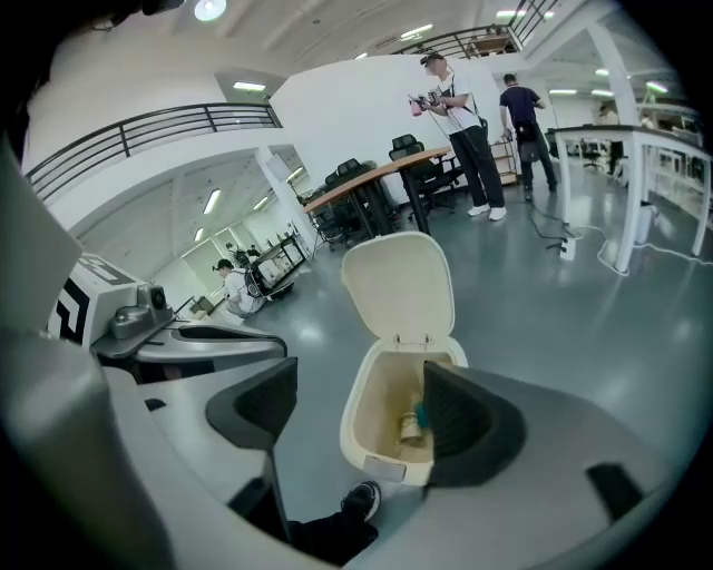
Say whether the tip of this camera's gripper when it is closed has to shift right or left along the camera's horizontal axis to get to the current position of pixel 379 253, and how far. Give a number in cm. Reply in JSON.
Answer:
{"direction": "right", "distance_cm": 4.3}

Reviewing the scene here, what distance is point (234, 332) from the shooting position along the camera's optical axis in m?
0.14

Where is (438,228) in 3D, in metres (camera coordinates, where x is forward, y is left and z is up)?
(1.630, -0.858, 0.590)

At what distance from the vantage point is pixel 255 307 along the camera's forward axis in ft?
6.68

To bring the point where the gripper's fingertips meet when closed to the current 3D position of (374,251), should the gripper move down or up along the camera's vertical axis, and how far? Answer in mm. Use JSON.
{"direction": "up", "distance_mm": 107}

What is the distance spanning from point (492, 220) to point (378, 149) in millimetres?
2136

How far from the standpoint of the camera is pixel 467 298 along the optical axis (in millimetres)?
803

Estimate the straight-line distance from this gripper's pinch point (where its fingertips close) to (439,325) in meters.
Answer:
0.25

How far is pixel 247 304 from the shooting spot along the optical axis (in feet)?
6.46

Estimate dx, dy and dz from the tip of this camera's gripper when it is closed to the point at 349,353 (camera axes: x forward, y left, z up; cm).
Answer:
(78.2, 3.6, -32.8)

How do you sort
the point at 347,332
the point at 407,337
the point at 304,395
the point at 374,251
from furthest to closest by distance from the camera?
the point at 347,332 > the point at 304,395 > the point at 407,337 > the point at 374,251

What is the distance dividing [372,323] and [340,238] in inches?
106.20

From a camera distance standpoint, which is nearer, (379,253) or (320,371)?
(379,253)

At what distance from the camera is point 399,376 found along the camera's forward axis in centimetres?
39.4

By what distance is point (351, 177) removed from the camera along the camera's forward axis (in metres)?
2.19

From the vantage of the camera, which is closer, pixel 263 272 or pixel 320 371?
pixel 320 371

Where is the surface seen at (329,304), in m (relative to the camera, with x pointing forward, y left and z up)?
(1.393, 0.234, -0.168)

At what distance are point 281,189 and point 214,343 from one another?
330.6 centimetres

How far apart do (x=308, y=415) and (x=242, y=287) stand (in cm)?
185.1

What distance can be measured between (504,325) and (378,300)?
66.9 cm

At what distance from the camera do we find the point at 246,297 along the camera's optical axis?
1.95 m

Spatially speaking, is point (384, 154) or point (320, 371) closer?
point (320, 371)

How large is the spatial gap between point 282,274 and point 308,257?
0.57m

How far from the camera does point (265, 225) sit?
578.8 centimetres

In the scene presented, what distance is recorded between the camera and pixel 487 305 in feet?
2.32

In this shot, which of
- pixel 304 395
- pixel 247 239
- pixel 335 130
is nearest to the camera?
pixel 304 395

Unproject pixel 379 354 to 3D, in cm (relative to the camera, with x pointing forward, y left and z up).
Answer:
(36.1, -5.0, -15.8)
